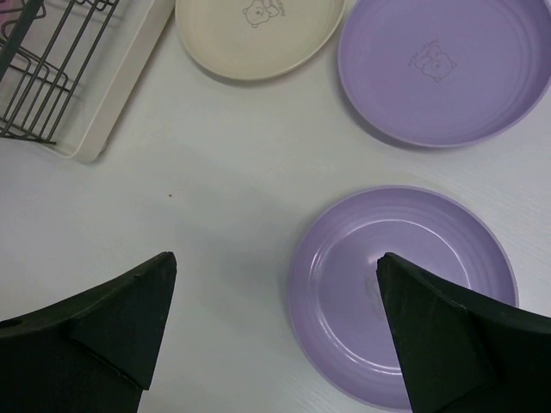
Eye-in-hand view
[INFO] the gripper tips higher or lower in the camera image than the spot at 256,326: Higher
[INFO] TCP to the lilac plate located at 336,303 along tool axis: 7 cm
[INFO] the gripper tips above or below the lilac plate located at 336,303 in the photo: Above
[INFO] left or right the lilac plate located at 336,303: Right
